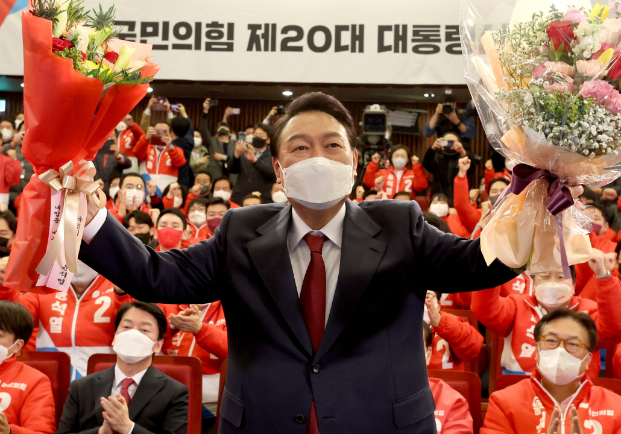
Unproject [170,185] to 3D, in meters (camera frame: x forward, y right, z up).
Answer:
(6.84, -1.38, 0.31)

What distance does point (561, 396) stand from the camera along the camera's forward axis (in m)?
2.62

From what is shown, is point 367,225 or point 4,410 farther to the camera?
point 4,410

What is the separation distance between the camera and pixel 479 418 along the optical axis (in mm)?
2840

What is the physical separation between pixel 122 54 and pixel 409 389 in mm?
833

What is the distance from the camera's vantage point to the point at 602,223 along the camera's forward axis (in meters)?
5.11

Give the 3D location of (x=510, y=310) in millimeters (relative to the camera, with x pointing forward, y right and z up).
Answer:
(3440, 1016, -472)

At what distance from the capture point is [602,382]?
278 centimetres

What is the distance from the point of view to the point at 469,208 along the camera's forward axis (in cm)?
508

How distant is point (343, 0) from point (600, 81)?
7260mm

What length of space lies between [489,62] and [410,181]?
18.8ft

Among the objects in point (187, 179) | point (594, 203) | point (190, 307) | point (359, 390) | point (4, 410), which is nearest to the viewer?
point (359, 390)

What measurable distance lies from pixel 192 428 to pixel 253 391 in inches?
69.6

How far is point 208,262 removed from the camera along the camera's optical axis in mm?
1422

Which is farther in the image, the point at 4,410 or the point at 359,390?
the point at 4,410

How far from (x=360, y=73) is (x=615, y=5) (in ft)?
22.3

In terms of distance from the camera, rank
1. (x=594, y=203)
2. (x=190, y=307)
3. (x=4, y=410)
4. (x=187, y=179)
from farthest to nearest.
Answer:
(x=187, y=179) > (x=594, y=203) > (x=190, y=307) > (x=4, y=410)

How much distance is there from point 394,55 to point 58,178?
700cm

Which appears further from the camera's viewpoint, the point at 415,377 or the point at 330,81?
the point at 330,81

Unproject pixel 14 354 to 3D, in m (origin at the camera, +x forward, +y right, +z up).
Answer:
(2.95, -1.26, -0.58)

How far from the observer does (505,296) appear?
4.09 metres

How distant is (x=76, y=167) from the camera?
1274mm

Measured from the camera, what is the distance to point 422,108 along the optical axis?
1040 centimetres
